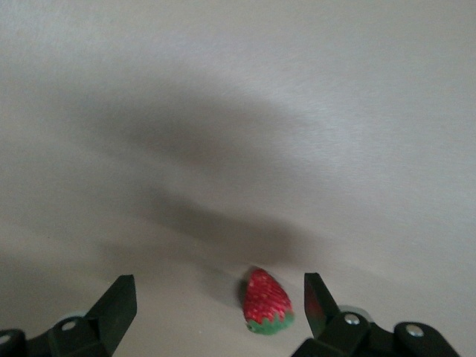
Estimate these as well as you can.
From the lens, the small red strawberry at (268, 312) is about 6.5 in away.
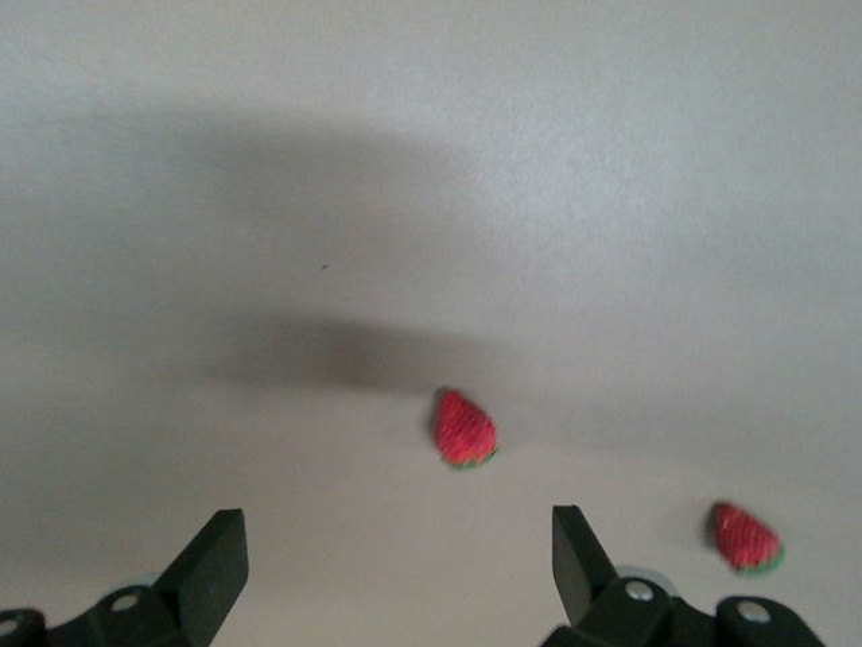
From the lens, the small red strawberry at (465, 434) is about 10.1 in away.
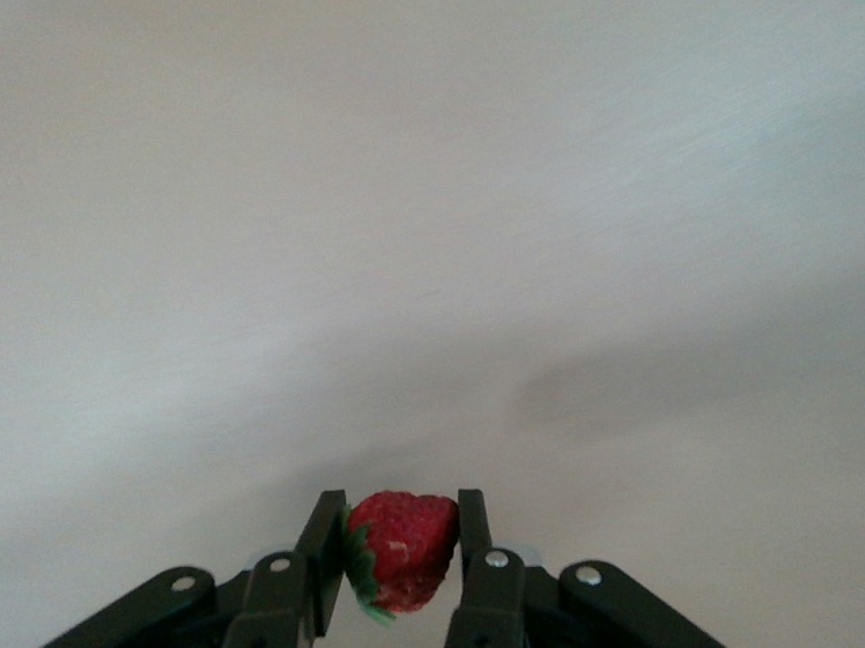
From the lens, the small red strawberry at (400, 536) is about 5.5 in away.
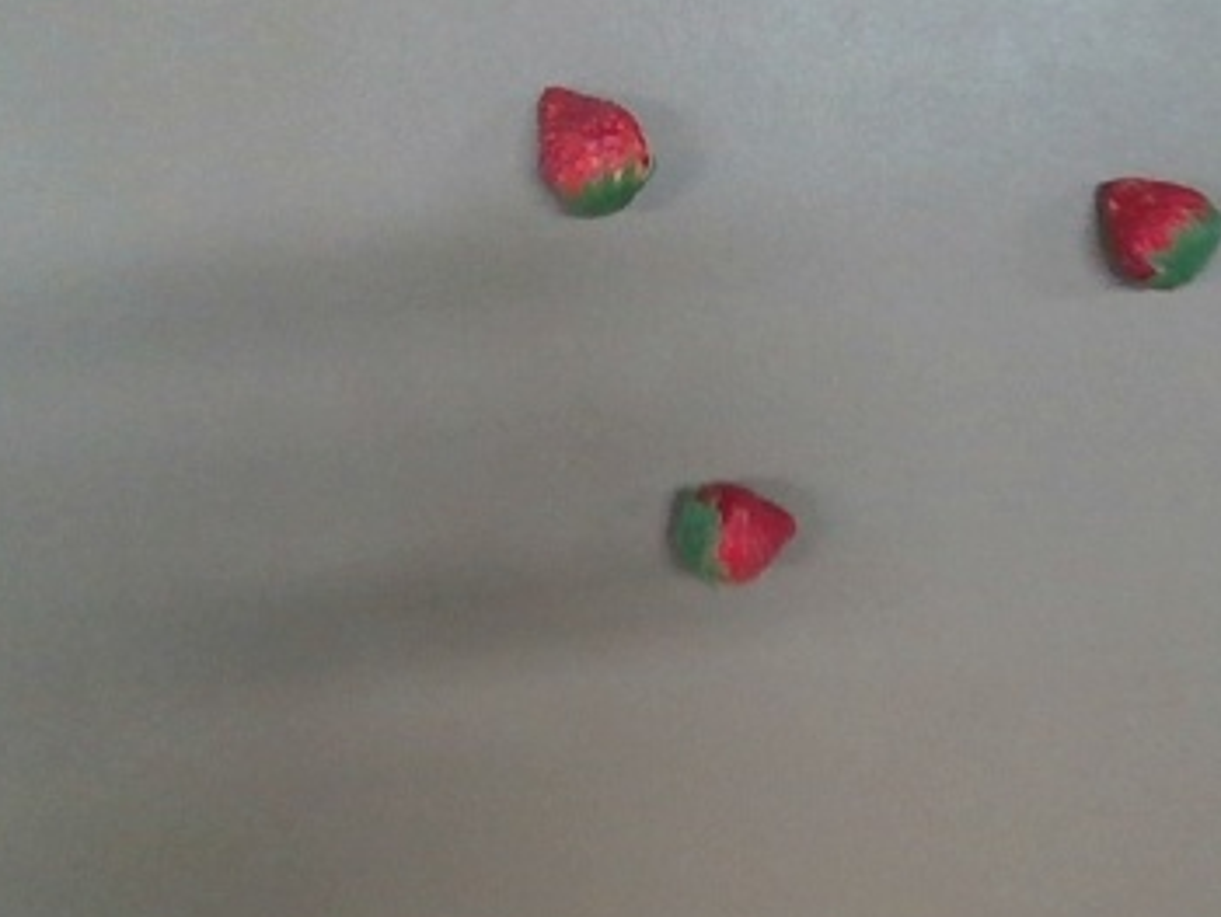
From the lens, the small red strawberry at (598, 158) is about 15.2 in away.
